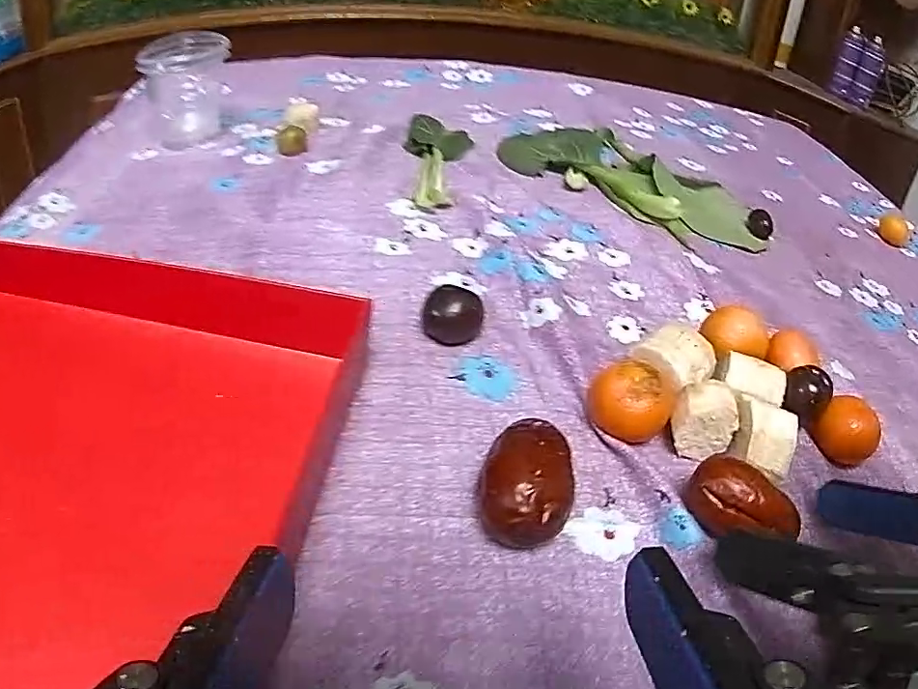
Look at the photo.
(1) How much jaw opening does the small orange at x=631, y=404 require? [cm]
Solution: About 3.5 cm across.
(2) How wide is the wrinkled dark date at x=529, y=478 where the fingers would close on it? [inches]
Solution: Just about 1.2 in.
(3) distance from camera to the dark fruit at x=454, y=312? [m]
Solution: Depth: 0.261 m.
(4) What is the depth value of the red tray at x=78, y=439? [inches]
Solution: 7.9 in from the camera.
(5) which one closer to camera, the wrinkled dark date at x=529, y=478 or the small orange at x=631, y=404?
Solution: The wrinkled dark date is in front.
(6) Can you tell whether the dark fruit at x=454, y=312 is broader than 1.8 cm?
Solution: yep
